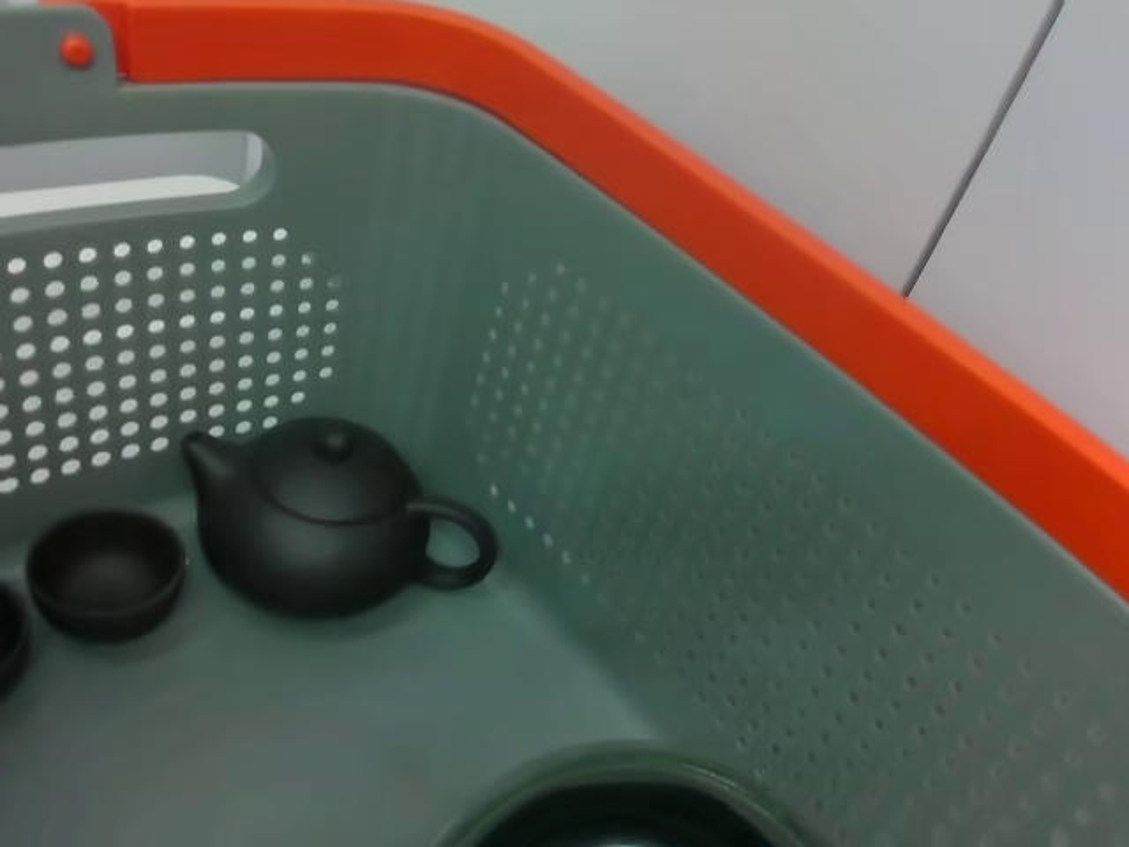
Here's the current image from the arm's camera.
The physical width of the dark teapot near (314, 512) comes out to 10 centimeters.
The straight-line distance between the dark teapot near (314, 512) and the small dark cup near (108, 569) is 8 centimeters.
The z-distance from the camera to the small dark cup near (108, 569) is 39 centimeters.
